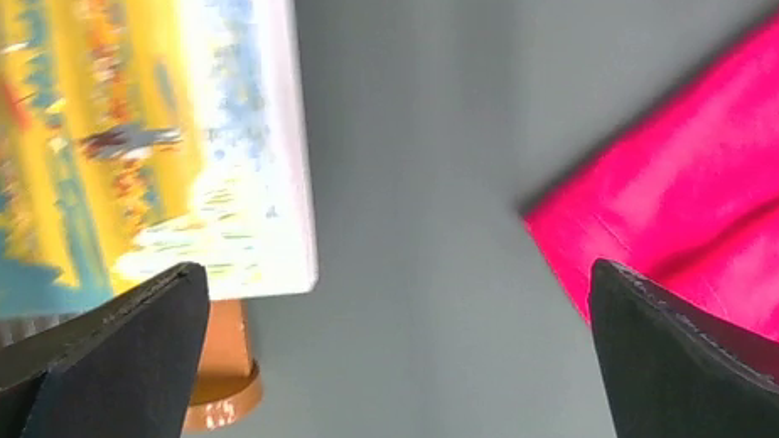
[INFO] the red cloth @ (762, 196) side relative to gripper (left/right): right
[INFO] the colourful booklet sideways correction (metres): 0.101 left
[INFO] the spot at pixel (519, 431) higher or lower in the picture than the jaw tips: lower
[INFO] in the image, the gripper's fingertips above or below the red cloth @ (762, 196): below
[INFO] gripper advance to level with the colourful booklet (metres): 0.067
